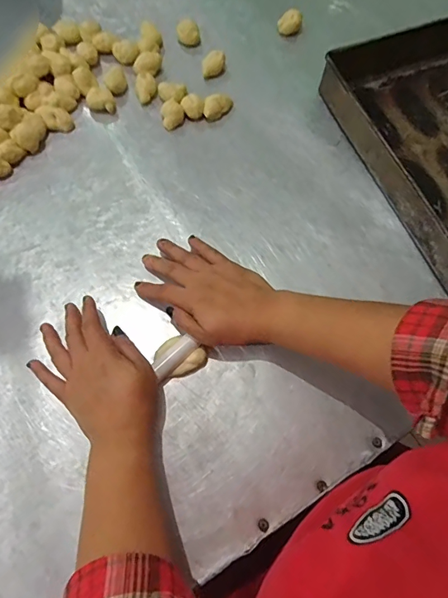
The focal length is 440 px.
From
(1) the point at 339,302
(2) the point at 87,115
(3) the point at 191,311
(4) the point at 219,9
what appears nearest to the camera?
(1) the point at 339,302

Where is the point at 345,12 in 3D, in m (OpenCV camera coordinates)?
(0.189, -0.447, 0.684)

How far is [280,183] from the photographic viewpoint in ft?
1.846

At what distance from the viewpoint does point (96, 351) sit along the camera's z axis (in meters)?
0.428

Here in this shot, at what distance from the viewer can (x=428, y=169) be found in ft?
1.878

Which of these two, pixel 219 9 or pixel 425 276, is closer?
pixel 425 276

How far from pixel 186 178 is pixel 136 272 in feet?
0.465

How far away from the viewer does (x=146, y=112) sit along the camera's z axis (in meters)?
0.590

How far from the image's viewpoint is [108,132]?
0.577 metres

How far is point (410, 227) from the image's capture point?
0.528m

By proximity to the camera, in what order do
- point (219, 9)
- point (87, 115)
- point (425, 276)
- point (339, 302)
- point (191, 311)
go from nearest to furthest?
1. point (339, 302)
2. point (191, 311)
3. point (425, 276)
4. point (87, 115)
5. point (219, 9)

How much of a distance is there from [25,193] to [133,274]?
0.566ft

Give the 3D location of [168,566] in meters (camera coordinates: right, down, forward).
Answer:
(-0.041, 0.198, 0.325)

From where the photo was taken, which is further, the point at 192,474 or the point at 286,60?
the point at 286,60

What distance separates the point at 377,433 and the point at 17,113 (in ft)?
1.855

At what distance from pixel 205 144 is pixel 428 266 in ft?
1.050

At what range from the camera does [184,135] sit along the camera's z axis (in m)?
0.583

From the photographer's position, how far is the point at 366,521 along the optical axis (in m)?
0.232

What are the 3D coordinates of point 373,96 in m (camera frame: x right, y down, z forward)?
(0.207, -0.280, 0.607)

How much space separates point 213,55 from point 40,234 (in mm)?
334

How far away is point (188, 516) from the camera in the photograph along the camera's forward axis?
0.420 m

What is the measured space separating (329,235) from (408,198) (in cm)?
9.7

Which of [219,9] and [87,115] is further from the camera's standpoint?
[219,9]
